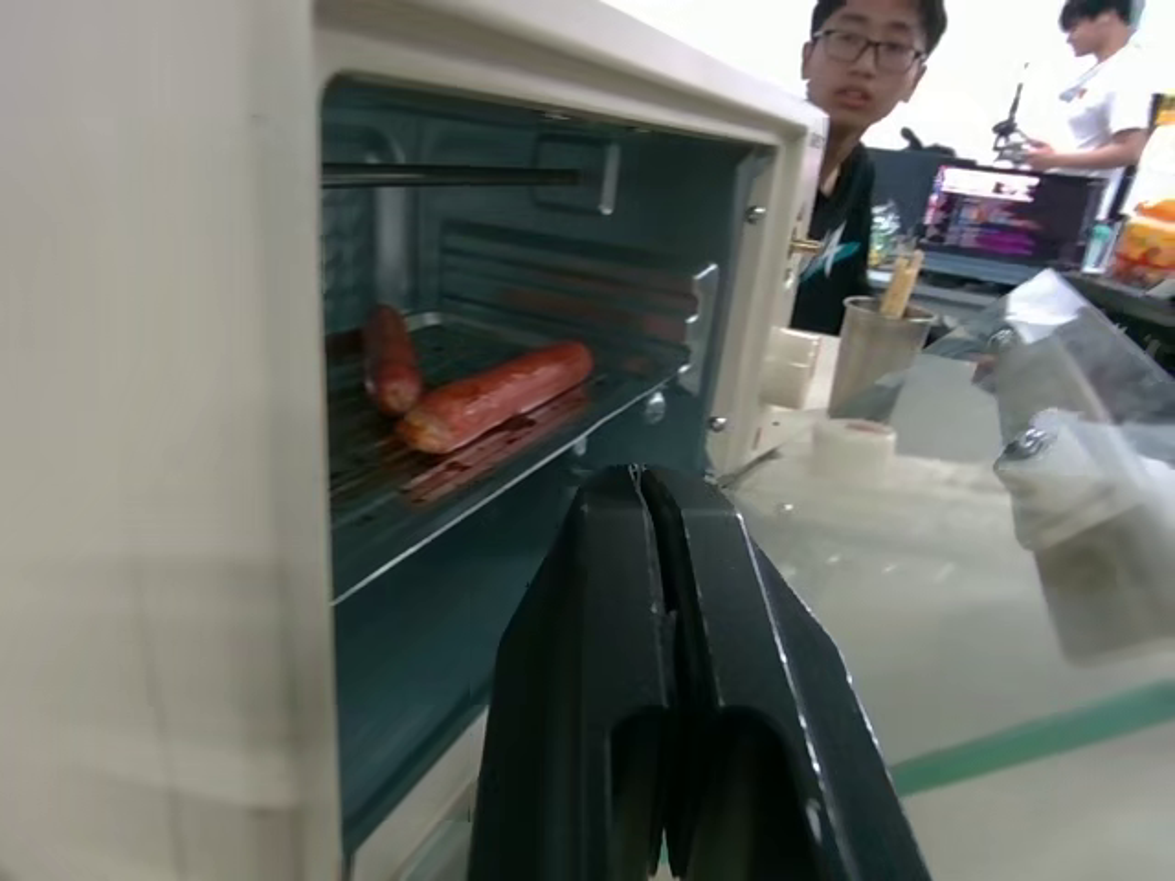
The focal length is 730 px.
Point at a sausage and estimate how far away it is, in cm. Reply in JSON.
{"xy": [454, 413], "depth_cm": 29.4}
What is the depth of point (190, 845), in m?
0.130
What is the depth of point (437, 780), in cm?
20.5
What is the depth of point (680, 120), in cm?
20.8
